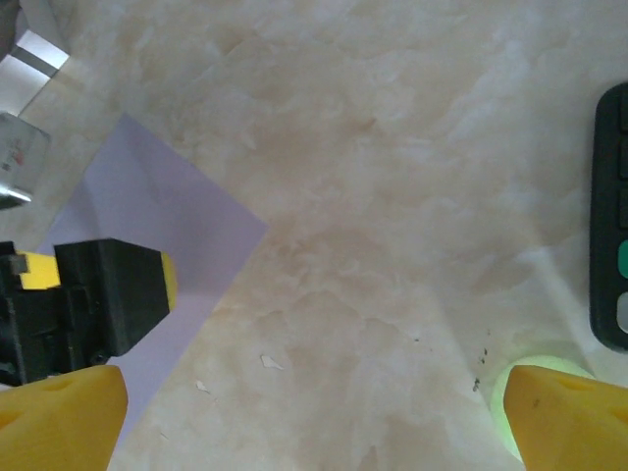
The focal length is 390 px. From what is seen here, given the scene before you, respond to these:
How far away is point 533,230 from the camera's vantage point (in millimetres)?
184

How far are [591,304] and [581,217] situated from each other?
41 mm

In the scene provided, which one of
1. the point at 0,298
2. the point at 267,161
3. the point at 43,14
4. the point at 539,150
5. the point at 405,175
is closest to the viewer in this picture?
the point at 0,298

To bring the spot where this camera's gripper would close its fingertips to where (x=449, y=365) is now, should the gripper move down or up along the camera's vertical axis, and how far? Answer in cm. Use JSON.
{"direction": "down", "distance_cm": 2.6}

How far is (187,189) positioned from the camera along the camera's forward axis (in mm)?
286

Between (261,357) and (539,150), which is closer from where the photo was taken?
(539,150)

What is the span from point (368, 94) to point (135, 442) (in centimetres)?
27.4

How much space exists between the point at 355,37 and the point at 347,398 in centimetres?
22.2

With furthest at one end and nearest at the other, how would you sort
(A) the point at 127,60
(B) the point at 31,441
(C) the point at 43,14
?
(C) the point at 43,14, (A) the point at 127,60, (B) the point at 31,441

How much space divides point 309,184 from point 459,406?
0.147m

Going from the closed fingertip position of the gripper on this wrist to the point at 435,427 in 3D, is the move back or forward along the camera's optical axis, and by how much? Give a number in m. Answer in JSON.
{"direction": "forward", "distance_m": 0.091}

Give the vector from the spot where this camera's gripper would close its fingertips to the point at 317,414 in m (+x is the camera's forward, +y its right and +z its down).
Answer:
(0.117, 0.001, 0.060)

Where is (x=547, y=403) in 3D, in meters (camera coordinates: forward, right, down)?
(0.079, 0.048, 0.034)

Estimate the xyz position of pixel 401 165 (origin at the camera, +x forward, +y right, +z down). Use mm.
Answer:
(219, 50, -42)

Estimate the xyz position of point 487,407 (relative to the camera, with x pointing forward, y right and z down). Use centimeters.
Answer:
(17.7, 8.0, 7.8)

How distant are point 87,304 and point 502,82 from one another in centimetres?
24.1

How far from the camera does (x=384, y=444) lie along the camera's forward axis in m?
0.192

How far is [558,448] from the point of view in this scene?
0.248ft

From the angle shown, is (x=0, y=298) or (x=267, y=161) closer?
(x=0, y=298)

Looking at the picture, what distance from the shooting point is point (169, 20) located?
13.34 inches

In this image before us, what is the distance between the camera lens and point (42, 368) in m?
0.172

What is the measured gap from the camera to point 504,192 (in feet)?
0.633

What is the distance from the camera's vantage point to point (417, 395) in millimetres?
191

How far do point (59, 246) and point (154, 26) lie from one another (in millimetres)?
252

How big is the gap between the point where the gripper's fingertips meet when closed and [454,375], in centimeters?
11.8

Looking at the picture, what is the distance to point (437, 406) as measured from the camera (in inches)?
7.31

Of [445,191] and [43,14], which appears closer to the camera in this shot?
[445,191]
